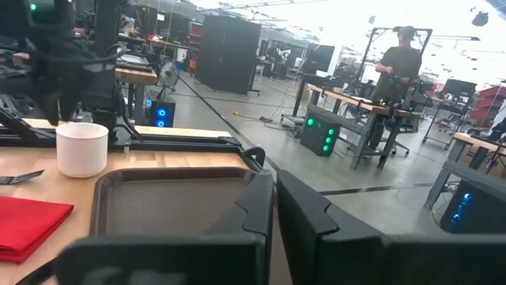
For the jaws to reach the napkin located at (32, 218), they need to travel 32.7 centimetres left, 17.7 centimetres down and 20.8 centimetres forward.
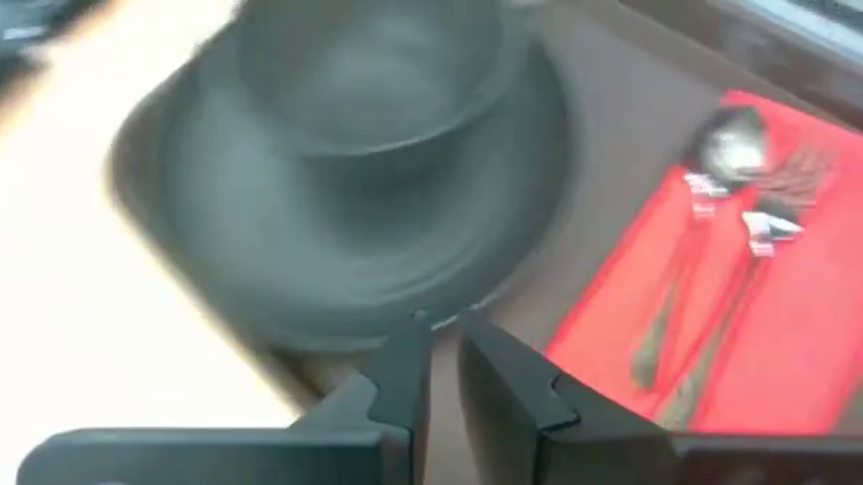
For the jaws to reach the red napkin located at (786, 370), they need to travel 16.5 centimetres right, 6.4 centimetres down and 8.5 centimetres forward.
